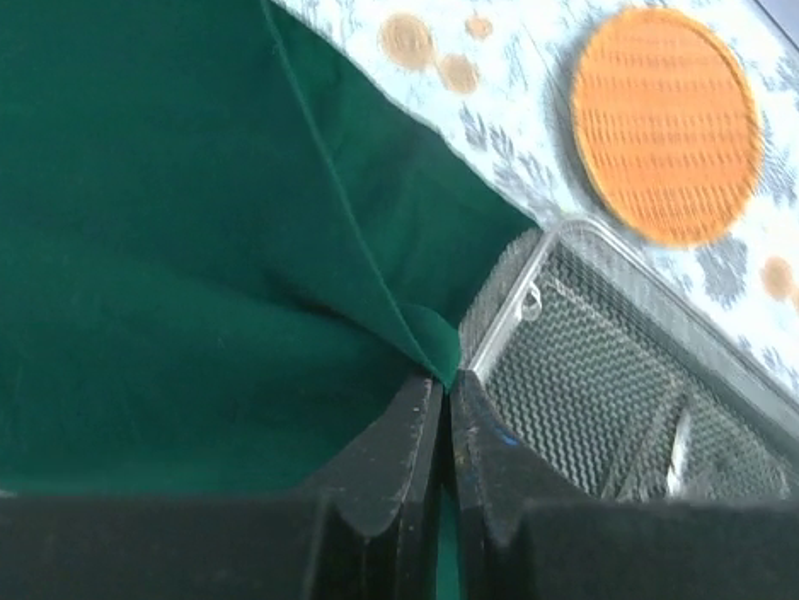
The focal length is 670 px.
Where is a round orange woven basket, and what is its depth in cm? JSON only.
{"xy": [663, 108], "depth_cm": 50.3}
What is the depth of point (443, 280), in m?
0.425
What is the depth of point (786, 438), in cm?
52.7
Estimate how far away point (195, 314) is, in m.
0.322
